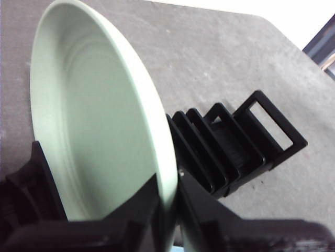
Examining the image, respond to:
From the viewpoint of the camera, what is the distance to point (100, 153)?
19.2cm

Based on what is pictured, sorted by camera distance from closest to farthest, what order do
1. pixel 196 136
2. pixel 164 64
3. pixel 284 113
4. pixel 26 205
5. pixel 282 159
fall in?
1. pixel 26 205
2. pixel 196 136
3. pixel 282 159
4. pixel 164 64
5. pixel 284 113

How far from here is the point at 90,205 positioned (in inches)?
8.43

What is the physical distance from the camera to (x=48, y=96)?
0.23 metres

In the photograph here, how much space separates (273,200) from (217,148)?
0.16m

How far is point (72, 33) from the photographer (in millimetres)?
170

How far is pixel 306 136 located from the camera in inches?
21.09

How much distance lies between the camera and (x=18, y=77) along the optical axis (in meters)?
0.34

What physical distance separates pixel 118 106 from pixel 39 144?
102mm

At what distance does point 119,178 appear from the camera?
0.18 m

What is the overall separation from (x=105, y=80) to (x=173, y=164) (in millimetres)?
90

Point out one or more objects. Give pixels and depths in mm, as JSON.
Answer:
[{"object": "rack", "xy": [235, 141], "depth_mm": 334}, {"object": "green plate", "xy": [94, 121], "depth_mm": 189}]

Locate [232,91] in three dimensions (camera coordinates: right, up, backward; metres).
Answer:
(0.136, 0.077, -0.531)

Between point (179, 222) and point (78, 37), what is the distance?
14.1 centimetres

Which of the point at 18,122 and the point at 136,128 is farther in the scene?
the point at 18,122

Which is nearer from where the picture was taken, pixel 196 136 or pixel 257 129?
pixel 196 136

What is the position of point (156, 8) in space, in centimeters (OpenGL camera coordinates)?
(-4.0, 31.7, -64.1)

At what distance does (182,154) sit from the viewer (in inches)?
10.85
